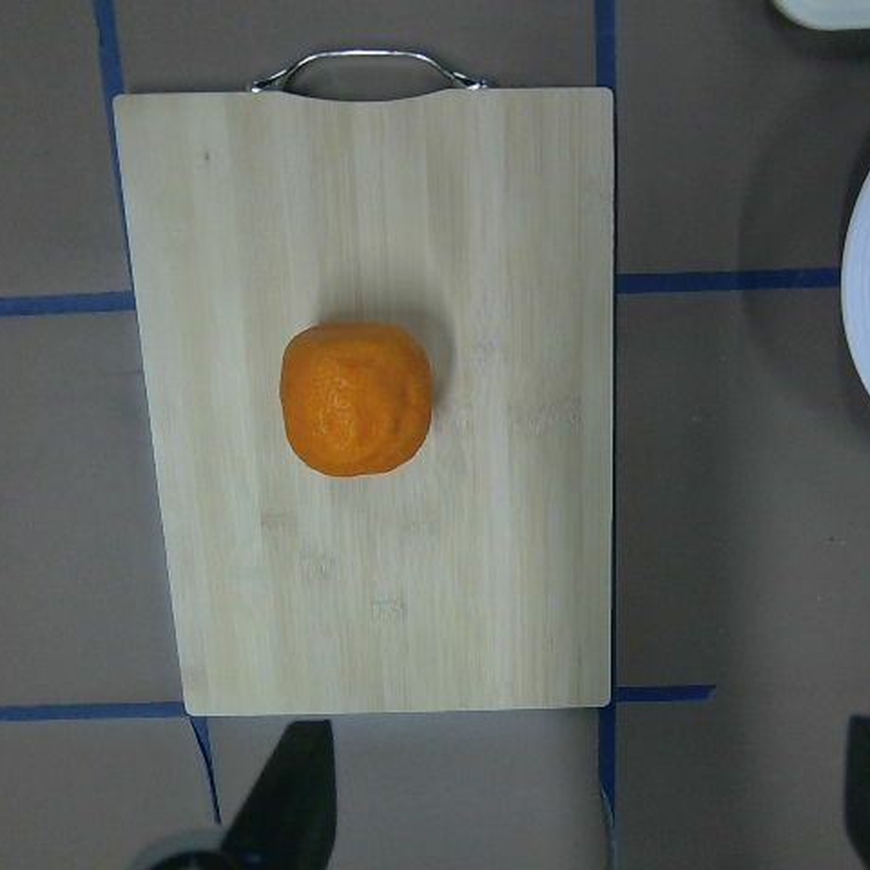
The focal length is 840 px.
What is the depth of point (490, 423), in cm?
44.5
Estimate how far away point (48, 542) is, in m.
0.467
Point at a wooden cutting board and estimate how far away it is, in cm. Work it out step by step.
Position in the image: (437, 584)
Edges: (363, 104), (371, 709)
Span in pixels = √((371 - 363)² + (709 - 104)²) = 605 px
Physical span ≈ 32.6 cm
Depth = focal length × physical span / span in pixels = 840 × 32.6 / 605 = 45.3 cm
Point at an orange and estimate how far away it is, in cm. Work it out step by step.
Position in the image: (354, 379)
Edges: (356, 323), (356, 475)
Span in pixels = 475 - 323 = 152 px
Physical span ≈ 7.1 cm
Depth = focal length × physical span / span in pixels = 840 × 7.1 / 152 = 39.2 cm
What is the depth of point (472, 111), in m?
0.410
